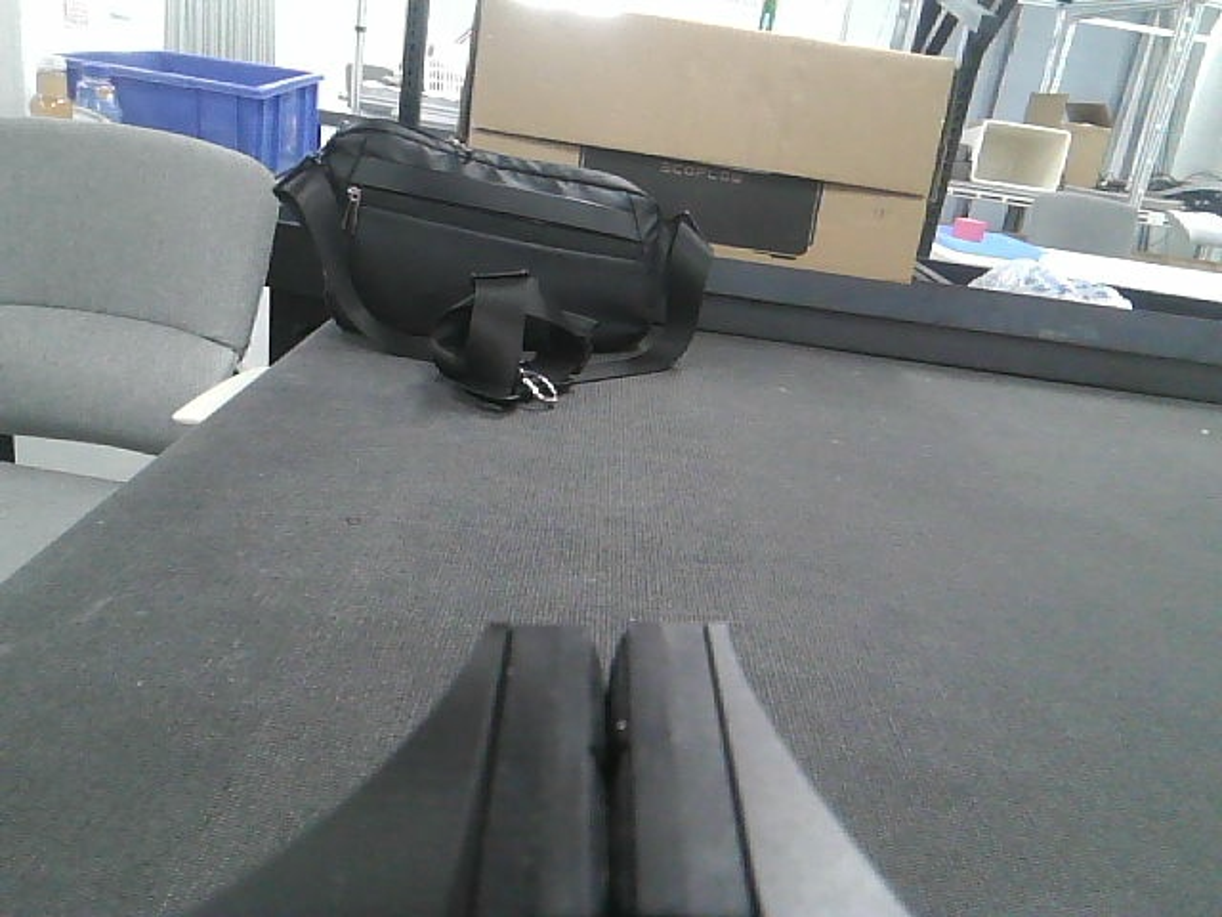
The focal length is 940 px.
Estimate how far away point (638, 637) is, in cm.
10.0
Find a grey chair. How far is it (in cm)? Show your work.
Pixel: (115, 266)
Edge pixels: (138, 128), (138, 449)
Size in the image = 449 - 128 = 321 px
Physical size: about 39.7 cm
Depth = focal length * physical size / size in the image = 940 * 39.7 / 321 = 116.3 cm
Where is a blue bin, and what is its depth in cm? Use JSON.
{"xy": [212, 113], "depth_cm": 143.0}
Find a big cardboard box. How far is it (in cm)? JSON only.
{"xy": [709, 113], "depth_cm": 89.6}
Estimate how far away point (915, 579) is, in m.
0.501
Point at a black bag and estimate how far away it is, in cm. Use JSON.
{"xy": [497, 239], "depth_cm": 77.4}
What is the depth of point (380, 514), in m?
0.492
